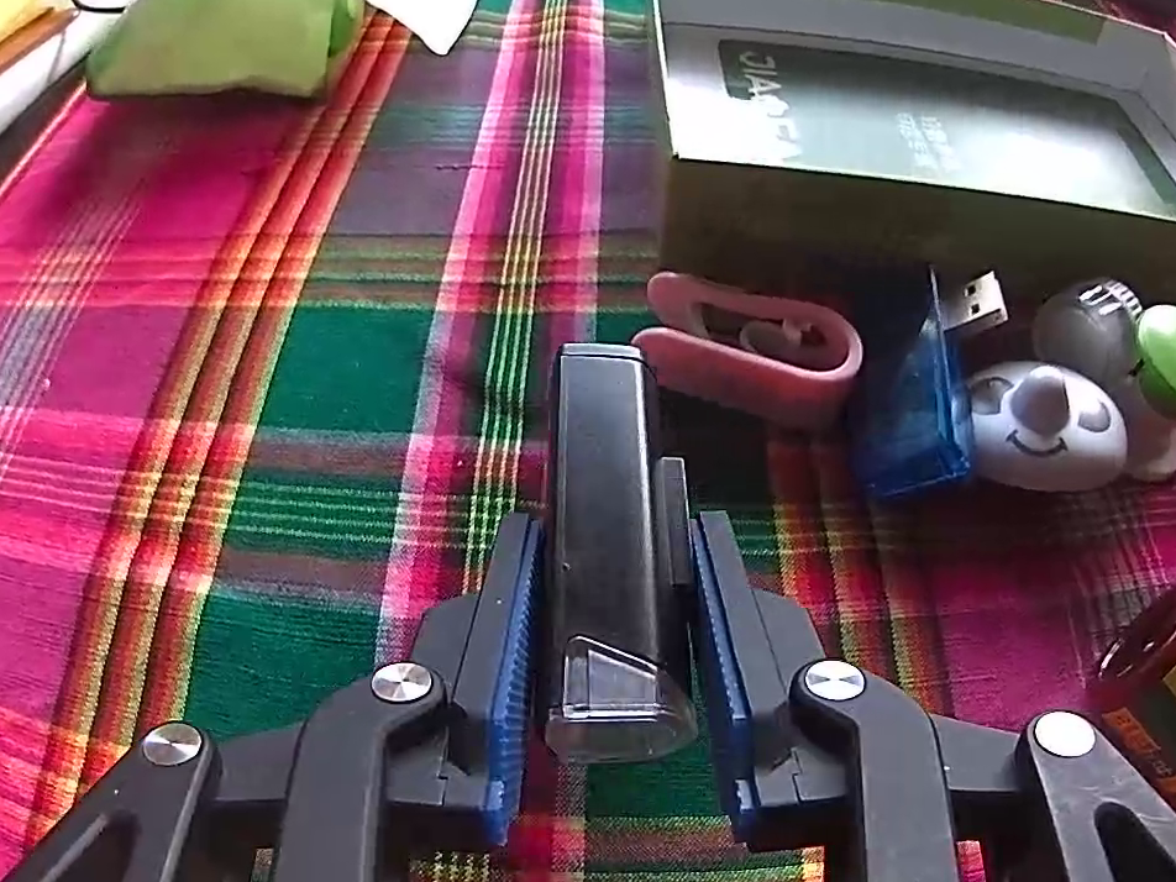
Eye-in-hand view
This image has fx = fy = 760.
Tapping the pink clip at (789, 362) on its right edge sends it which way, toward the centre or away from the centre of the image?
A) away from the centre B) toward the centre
B) toward the centre
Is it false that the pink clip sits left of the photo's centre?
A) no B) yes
B) yes
